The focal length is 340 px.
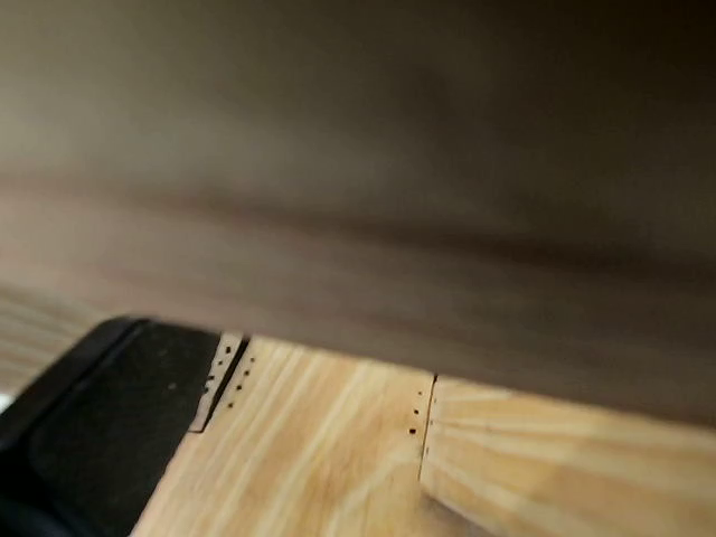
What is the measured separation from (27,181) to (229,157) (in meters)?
0.038

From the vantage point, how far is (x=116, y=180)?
0.178 feet

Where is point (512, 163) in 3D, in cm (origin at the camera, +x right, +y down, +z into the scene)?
(1.8, -1.6, 4.5)

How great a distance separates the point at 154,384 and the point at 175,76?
5.4cm

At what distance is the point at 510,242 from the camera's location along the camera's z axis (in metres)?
0.049

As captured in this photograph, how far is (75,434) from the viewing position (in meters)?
0.050

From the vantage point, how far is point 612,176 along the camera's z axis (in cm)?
4.3

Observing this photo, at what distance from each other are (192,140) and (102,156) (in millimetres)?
16

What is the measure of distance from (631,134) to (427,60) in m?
0.026

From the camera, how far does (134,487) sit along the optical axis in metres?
0.060

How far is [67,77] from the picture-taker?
0.047 m

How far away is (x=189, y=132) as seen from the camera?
49mm

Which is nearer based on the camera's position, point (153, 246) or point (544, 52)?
point (544, 52)

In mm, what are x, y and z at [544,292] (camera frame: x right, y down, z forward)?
(25, 1, 52)

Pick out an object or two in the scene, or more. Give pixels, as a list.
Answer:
- board (324, 448)

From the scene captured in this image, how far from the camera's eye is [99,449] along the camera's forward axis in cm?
5.4
